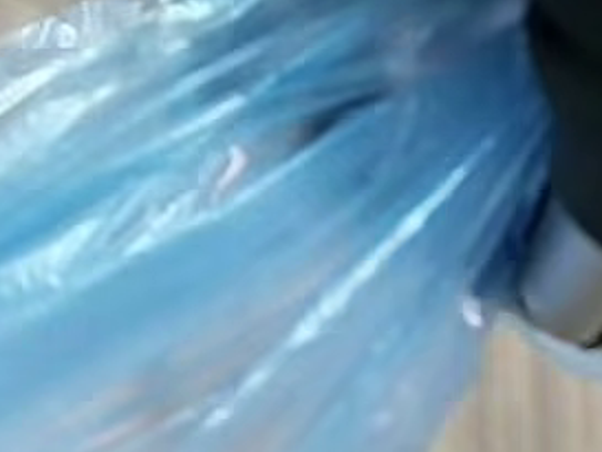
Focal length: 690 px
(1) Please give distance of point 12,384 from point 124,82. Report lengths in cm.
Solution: They're about 5.7 centimetres apart.
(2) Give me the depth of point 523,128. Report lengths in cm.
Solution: About 9.9 centimetres.
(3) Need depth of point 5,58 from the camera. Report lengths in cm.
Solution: Roughly 17.6 centimetres from the viewpoint.
